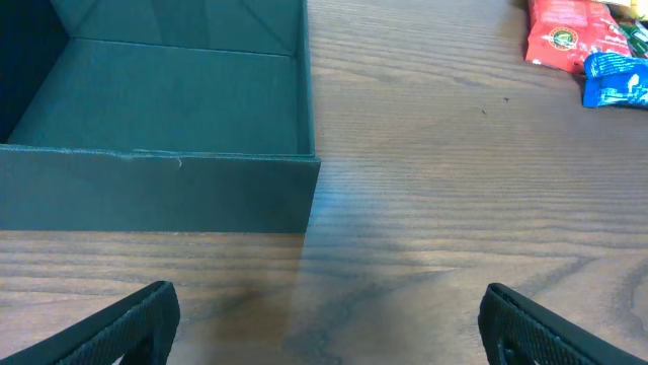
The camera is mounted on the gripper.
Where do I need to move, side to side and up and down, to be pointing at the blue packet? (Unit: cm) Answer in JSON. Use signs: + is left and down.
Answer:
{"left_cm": -28.8, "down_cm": -2.9}
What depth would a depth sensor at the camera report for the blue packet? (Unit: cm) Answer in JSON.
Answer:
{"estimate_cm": 32.1}
